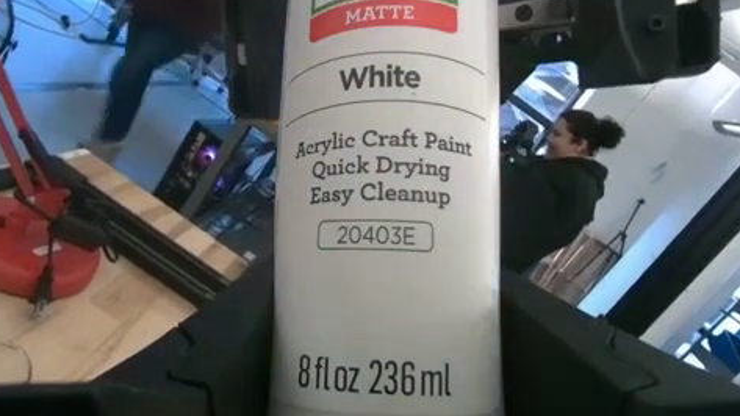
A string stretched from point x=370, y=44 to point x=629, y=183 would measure 183.8 in.
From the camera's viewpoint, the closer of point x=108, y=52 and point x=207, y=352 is point x=207, y=352.
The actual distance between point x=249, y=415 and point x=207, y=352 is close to 0.8 in.
